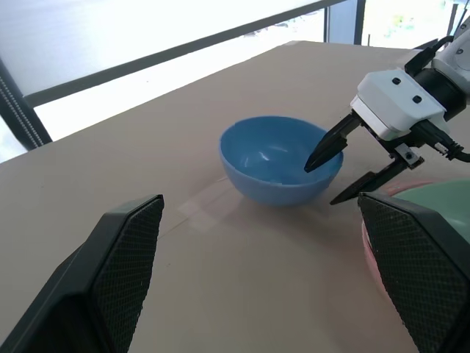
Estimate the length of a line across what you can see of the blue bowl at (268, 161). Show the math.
True size ≈ 12.6 cm
Opposite edges: (222, 161), (342, 161)
Apparent size = 342 - 222 = 120 px
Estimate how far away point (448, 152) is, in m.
0.204
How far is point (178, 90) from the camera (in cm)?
70.7
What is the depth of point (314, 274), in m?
0.249
